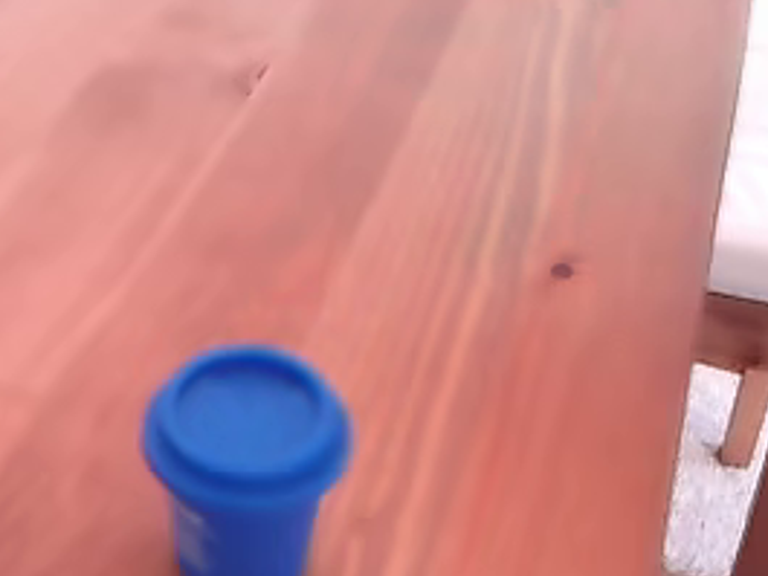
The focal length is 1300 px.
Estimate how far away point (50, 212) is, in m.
0.334
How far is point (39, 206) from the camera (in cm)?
33.5
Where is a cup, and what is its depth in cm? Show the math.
Pixel: (247, 438)
Endpoints: (147, 437), (316, 505)
Size in pixels = sqrt((316 - 147)**2 + (505 - 437)**2) = 182 px
Actual size ~ 3.2 cm
Distance from the camera = focal length * actual size / size in pixels = 1300 * 3.2 / 182 = 22.9 cm
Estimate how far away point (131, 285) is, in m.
0.315
